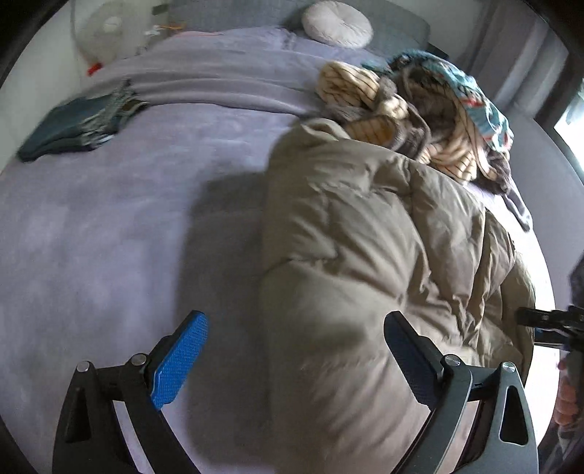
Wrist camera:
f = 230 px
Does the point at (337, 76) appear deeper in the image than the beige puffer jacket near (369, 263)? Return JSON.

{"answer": true}

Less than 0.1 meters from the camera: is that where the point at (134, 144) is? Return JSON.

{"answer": false}

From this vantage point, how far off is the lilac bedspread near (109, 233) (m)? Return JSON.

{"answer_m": 0.206}

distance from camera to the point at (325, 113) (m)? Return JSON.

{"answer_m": 0.339}

